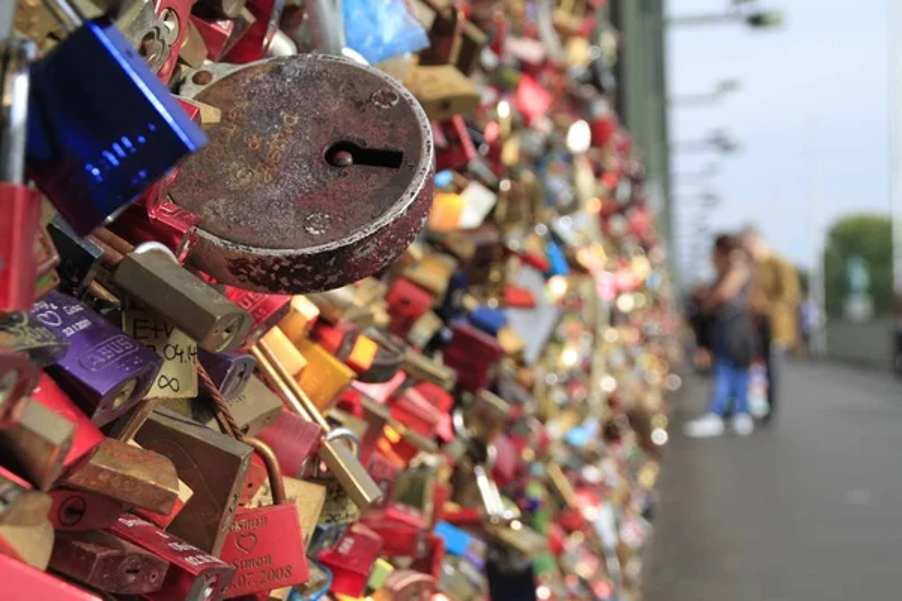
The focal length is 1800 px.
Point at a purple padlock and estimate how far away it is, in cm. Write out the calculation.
Location: (96, 359)
Endpoints: (45, 296), (134, 404)
Size in pixels = √((134 - 45)² + (404 - 296)²) = 140 px
Real size ≈ 5.1 cm
Depth = focal length × real size / size in pixels = 1800 × 5.1 / 140 = 65.6 cm
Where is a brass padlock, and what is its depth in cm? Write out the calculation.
Location: (328, 446)
Endpoints: (257, 346), (372, 504)
Size in pixels = √((372 - 257)² + (504 - 346)²) = 195 px
Real size ≈ 9.4 cm
Depth = focal length × real size / size in pixels = 1800 × 9.4 / 195 = 86.8 cm
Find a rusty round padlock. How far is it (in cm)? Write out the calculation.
Location: (305, 172)
Endpoints: (200, 220), (426, 117)
Size in pixels = √((426 - 200)² + (220 - 117)²) = 248 px
Real size ≈ 10.2 cm
Depth = focal length × real size / size in pixels = 1800 × 10.2 / 248 = 74.0 cm
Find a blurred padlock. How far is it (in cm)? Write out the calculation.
Location: (107, 562)
Endpoints: (53, 549), (164, 577)
Size in pixels = √((164 - 53)² + (577 - 549)²) = 114 px
Real size ≈ 4.2 cm
Depth = focal length × real size / size in pixels = 1800 × 4.2 / 114 = 66.3 cm
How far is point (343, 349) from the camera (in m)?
0.934
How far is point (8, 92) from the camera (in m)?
0.568
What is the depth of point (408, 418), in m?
1.124
